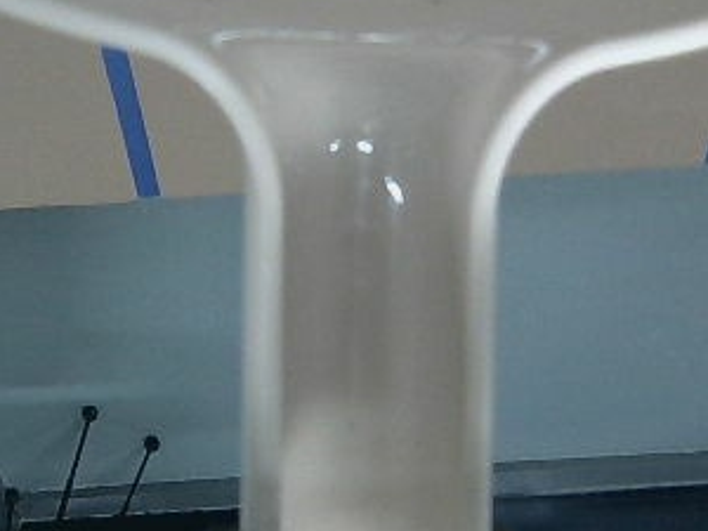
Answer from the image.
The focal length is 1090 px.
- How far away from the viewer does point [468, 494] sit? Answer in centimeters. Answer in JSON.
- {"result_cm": 13.6}
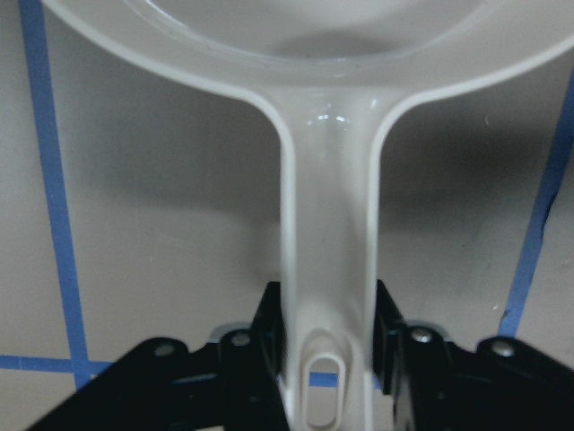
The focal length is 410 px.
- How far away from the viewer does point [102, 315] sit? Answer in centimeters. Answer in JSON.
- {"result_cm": 22.3}
